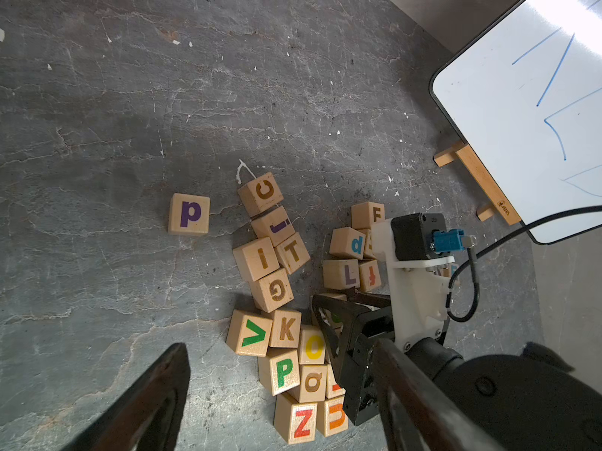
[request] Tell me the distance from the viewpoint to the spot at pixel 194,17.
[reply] Approximately 251 mm.
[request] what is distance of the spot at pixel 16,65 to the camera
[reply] Looks like 169 mm.
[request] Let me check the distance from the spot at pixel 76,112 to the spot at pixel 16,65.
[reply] approx 47 mm
